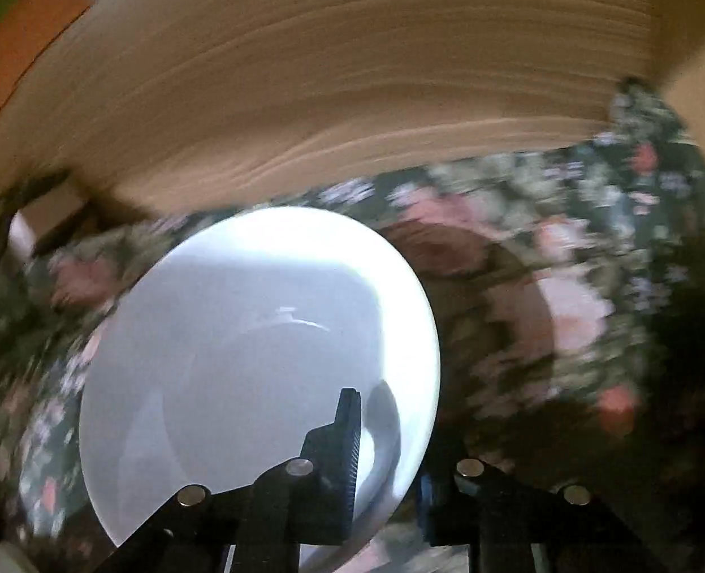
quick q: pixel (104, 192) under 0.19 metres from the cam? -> No
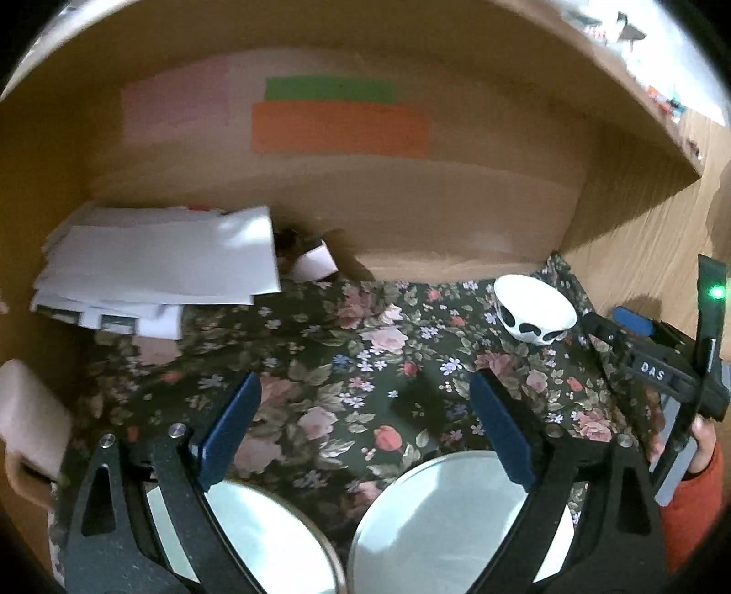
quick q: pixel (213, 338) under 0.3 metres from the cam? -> Yes
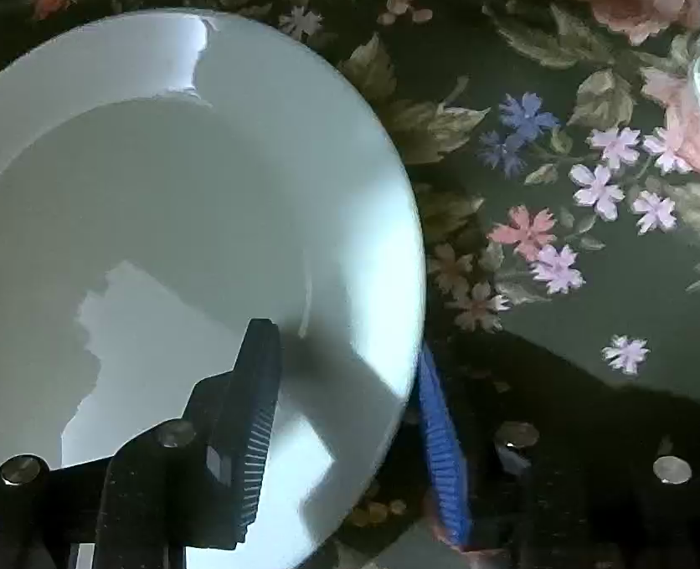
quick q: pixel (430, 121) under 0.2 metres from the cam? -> Yes
